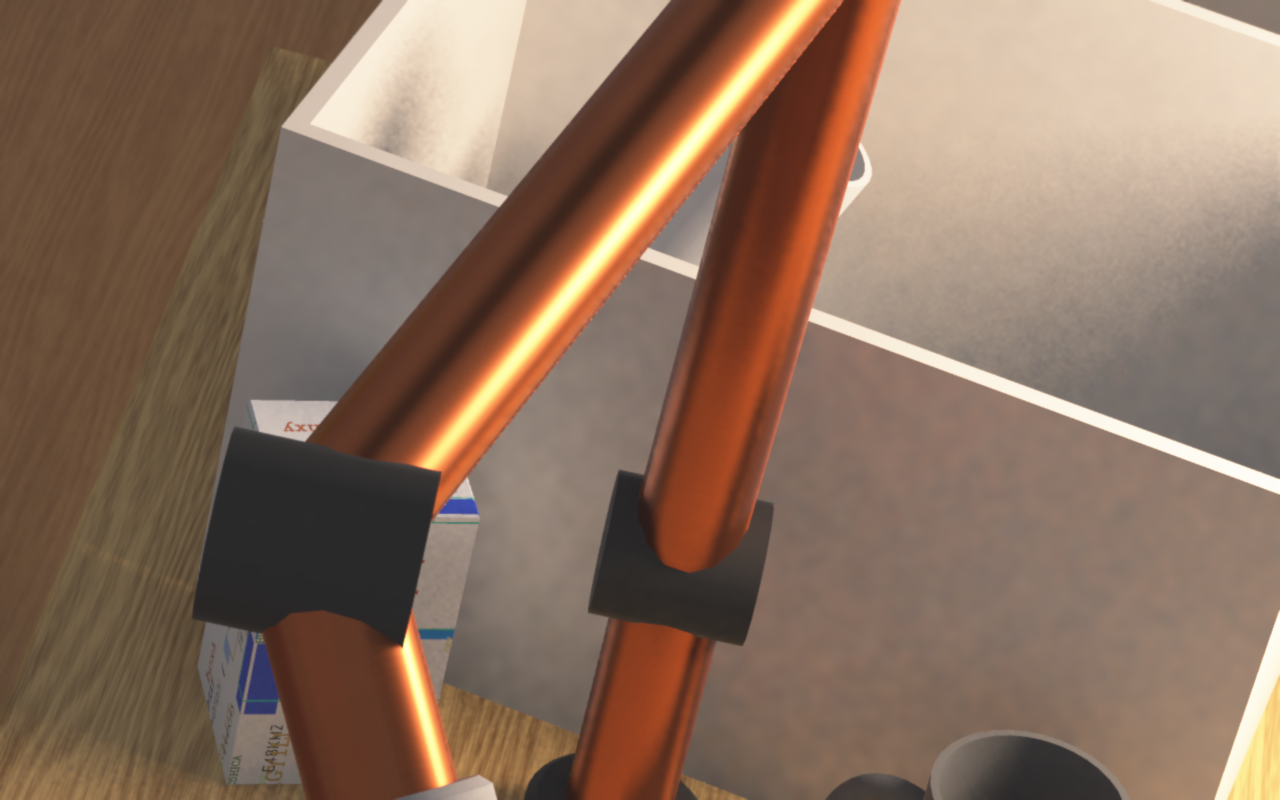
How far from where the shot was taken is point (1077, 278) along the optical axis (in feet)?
7.321

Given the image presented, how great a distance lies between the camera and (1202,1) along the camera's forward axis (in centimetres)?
392.1

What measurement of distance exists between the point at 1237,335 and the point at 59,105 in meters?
1.696

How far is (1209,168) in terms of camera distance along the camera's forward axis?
2183 millimetres

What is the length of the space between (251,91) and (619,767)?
1.939 m

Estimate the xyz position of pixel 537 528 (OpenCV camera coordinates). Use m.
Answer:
(-0.039, 0.048, 2.019)

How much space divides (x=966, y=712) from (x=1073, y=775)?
6.7cm

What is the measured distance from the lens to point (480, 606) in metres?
2.047

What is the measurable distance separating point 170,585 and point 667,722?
251 millimetres

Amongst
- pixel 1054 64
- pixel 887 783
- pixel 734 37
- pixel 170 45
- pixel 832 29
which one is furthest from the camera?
pixel 170 45

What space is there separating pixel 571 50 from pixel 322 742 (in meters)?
0.883

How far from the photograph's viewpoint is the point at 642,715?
6.334 ft

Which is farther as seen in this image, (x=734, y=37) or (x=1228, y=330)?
(x=1228, y=330)

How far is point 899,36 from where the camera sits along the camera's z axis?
2.199m

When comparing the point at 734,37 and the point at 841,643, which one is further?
the point at 841,643

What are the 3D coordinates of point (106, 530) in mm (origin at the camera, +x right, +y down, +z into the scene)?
(-210, 51, 2107)

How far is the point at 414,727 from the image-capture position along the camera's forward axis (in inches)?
55.45

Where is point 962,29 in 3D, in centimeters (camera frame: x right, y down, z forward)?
(13.2, -15.1, 218.7)

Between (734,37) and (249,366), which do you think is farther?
(249,366)

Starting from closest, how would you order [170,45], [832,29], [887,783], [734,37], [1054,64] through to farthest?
[734,37], [832,29], [887,783], [1054,64], [170,45]

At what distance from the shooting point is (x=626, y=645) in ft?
6.294

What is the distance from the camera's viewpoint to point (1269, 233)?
2189mm

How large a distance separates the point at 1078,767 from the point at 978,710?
0.214 feet
